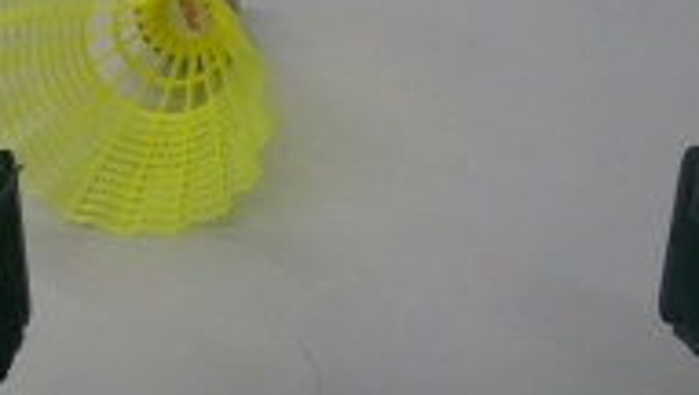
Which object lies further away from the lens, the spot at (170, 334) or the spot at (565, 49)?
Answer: The spot at (565, 49).
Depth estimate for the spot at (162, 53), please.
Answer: 195 mm.
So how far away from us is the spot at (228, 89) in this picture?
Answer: 190 mm.
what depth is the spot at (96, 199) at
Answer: 175 mm.
